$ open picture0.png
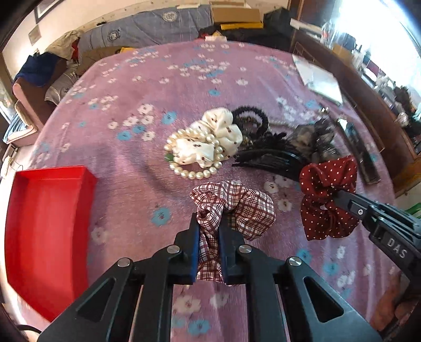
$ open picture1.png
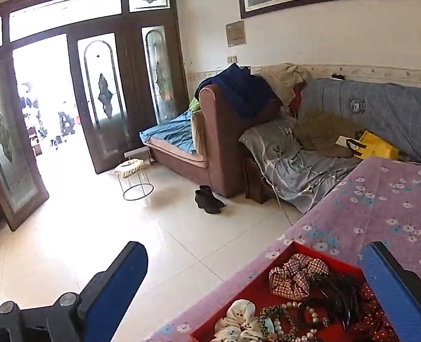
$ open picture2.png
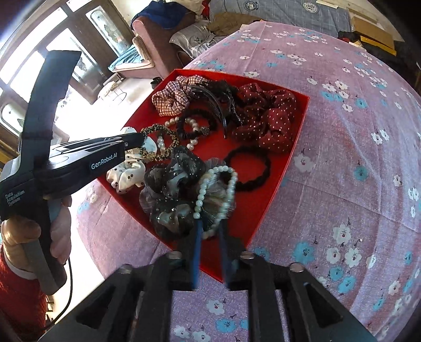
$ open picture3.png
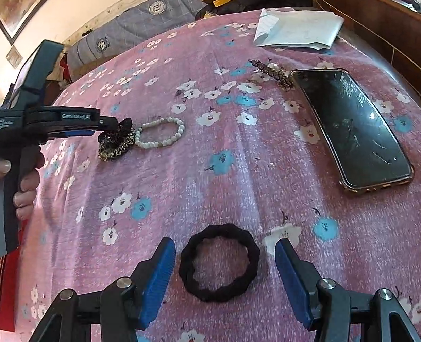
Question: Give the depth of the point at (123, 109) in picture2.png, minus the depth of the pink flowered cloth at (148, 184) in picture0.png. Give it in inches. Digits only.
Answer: 61.6

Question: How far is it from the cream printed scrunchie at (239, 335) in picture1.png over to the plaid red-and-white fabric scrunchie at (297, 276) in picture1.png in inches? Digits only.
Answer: 5.0

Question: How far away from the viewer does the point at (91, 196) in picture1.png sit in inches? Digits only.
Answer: 105.3

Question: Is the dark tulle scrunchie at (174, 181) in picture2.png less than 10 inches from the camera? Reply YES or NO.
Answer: YES.

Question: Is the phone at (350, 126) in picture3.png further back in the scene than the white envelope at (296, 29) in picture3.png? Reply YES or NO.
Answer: NO.

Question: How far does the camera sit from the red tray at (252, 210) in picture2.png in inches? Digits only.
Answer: 6.4

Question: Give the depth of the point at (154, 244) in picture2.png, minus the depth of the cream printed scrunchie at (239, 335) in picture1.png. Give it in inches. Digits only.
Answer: -4.1

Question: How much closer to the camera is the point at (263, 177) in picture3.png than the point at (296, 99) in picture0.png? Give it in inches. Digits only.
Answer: 4.9

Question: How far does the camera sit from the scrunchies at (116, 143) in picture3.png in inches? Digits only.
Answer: 9.3

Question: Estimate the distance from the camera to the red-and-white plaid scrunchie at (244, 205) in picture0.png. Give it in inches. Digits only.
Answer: 4.7

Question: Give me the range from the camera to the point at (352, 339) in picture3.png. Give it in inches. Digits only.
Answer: 2.9

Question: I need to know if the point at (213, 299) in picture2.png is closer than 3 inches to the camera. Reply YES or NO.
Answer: NO.

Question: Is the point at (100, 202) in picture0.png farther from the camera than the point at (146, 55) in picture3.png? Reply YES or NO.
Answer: NO.

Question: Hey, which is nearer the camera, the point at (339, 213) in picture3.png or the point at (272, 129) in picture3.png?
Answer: point at (339, 213) in picture3.png

